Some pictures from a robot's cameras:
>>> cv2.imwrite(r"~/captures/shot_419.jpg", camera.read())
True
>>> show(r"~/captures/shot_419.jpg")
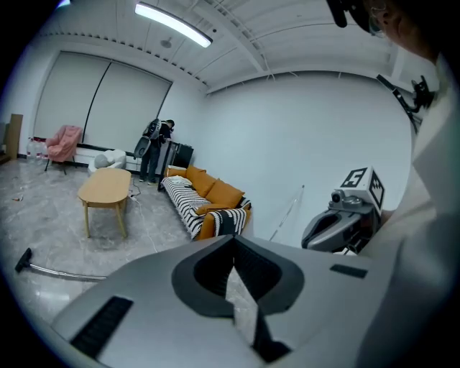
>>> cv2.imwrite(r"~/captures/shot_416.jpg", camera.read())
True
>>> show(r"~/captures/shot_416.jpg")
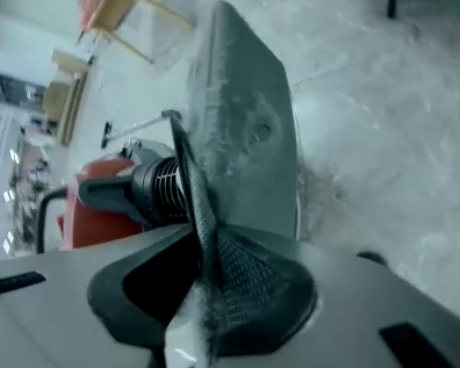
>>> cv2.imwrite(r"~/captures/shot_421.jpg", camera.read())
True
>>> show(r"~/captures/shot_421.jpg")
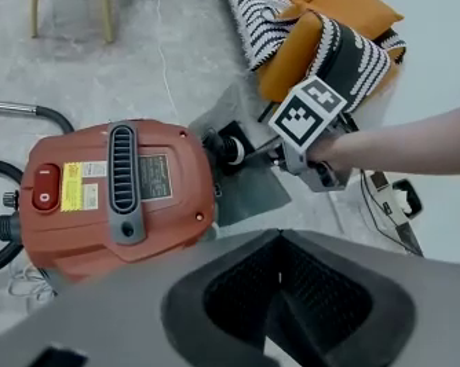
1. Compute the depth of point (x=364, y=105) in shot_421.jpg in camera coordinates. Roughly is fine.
41 in
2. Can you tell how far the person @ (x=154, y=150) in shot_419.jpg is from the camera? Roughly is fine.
79 in
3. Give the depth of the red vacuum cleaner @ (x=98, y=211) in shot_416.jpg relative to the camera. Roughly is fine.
5 in
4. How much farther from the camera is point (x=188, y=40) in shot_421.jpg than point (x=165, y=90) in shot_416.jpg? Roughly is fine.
11 in
